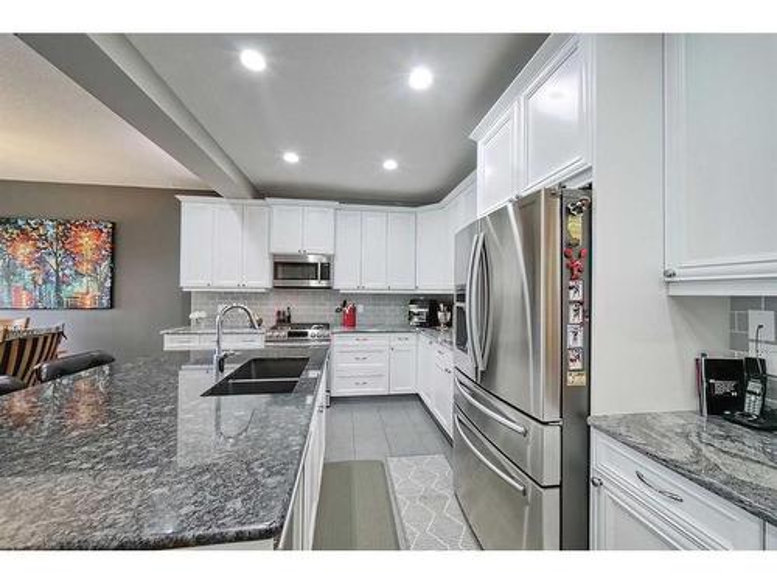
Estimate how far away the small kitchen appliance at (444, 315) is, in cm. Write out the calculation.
Opposite edges: (444, 303), (444, 329)
Real size ≈ 32.9 cm
Apparent size = 329 - 303 = 26 px
Focal length ≈ 340 px
Depth = focal length · real size / apparent size = 340 · 32.9 / 26 = 430.2 cm
